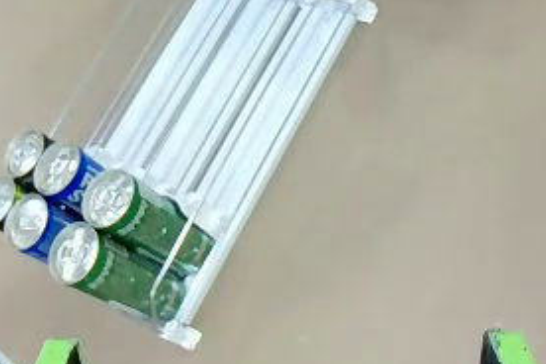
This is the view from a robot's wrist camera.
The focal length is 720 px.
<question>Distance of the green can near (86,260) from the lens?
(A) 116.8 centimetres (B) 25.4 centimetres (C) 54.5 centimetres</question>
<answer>C</answer>
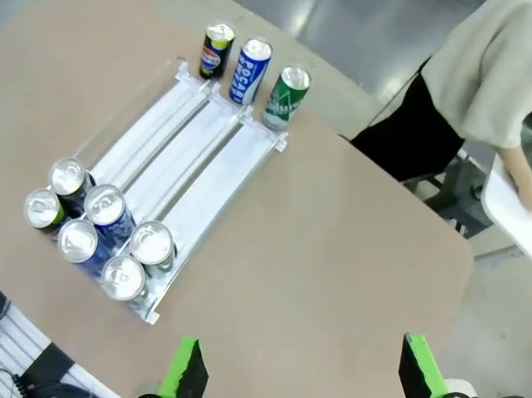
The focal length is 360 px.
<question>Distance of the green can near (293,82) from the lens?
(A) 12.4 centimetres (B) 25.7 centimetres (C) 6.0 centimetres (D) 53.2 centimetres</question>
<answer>D</answer>
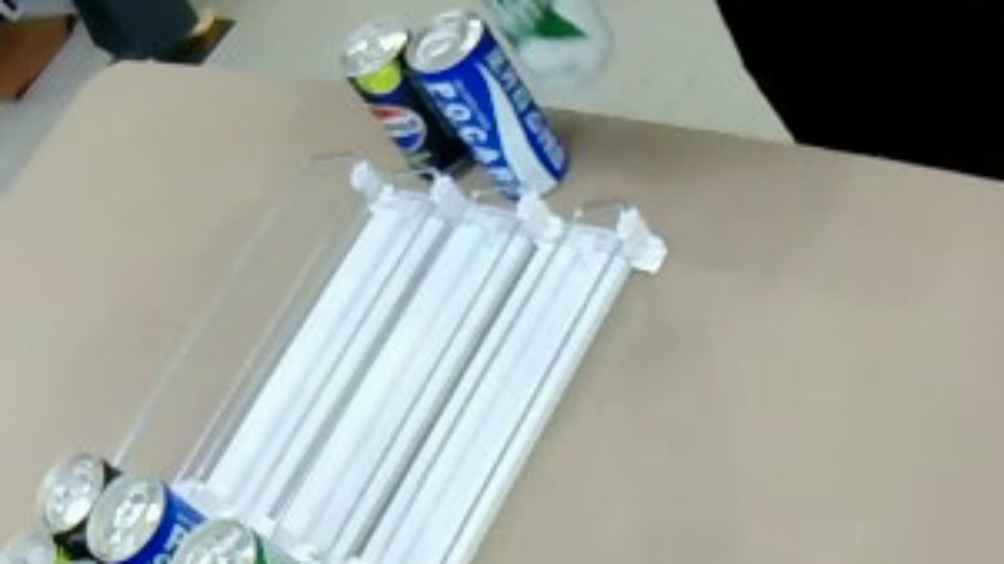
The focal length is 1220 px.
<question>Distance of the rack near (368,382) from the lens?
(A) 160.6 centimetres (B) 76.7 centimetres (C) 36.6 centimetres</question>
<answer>B</answer>
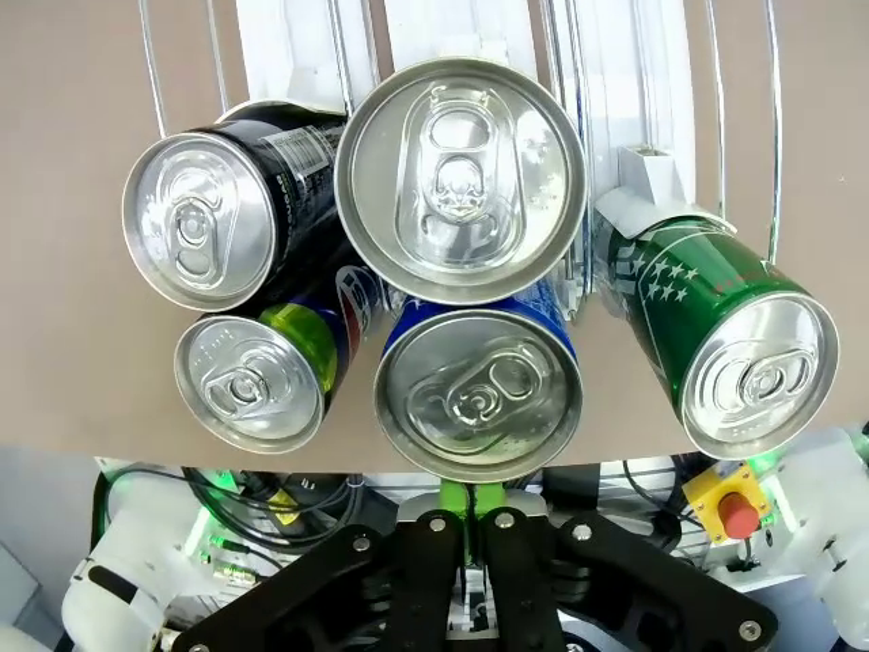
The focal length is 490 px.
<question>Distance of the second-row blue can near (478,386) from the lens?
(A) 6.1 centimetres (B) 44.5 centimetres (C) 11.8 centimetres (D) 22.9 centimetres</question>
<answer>C</answer>
